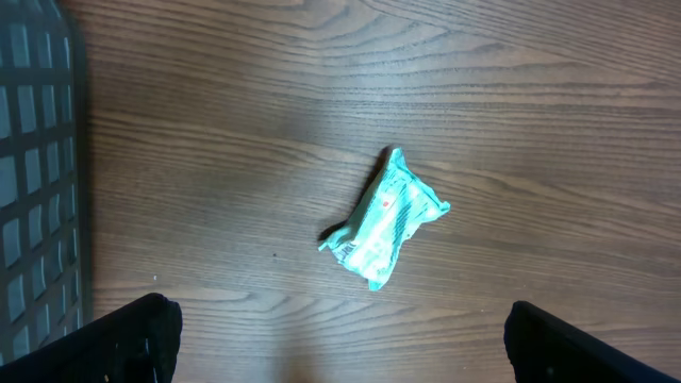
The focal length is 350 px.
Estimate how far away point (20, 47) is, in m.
0.185
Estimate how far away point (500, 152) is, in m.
0.347
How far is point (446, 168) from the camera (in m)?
0.344
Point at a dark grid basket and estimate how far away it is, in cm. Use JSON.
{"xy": [46, 307], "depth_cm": 23.6}
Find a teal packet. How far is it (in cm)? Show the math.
Location: (400, 203)
Edges: (351, 270), (420, 181)
Size in the image = √((420 - 351)² + (270 - 181)²) = 113 px
Physical size ≈ 11.0 cm
Depth = focal length × physical size / size in the image = 350 × 11.0 / 113 = 34.1 cm
